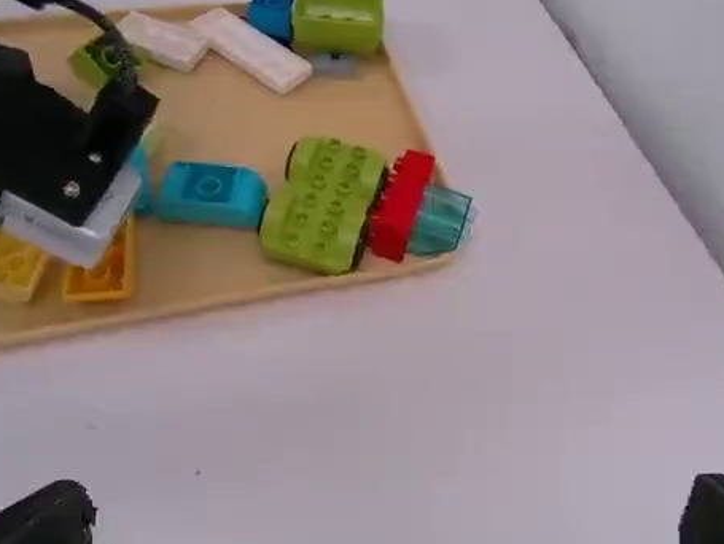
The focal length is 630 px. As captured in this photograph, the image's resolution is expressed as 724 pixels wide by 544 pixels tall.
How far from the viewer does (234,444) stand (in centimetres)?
31.5

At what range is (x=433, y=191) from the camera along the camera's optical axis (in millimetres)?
379

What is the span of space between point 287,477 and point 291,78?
280mm

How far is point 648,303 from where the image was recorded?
389mm

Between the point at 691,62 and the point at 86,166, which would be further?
the point at 691,62

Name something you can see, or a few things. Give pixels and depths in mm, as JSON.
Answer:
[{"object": "teal brick", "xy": [210, 194], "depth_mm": 372}]

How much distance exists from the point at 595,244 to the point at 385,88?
19.3 centimetres

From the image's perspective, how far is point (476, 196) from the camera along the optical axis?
425mm

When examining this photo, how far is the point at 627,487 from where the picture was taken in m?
0.320

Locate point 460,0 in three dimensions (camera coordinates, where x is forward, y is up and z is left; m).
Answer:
(0.556, 0.242, -0.088)

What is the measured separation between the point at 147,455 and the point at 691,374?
0.308m

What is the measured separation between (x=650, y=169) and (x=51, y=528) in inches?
18.42

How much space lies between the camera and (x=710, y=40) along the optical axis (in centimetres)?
42.0

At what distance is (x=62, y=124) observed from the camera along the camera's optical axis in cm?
26.0

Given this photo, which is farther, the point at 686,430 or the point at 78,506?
the point at 686,430

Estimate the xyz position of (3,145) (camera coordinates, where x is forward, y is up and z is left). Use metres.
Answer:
(0.248, 0.049, 0.139)

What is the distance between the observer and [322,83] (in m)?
0.469

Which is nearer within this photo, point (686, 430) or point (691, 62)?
point (686, 430)
